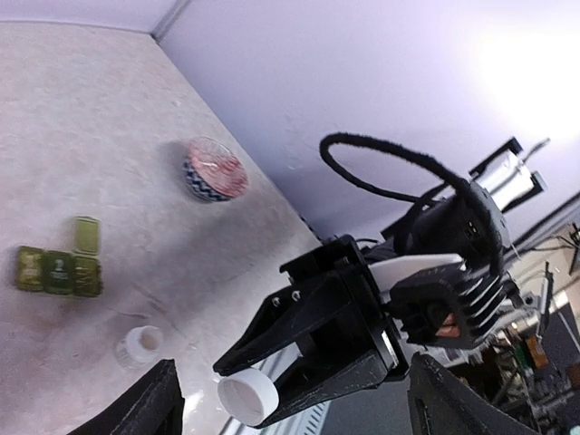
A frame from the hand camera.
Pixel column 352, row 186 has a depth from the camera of 74.2 cm.
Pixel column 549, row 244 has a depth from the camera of 59.0 cm.
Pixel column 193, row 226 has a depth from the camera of 44.9 cm.
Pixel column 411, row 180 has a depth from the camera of 69.4 cm.
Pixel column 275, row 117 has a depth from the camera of 74.3 cm.
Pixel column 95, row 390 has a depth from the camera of 22.2 cm.
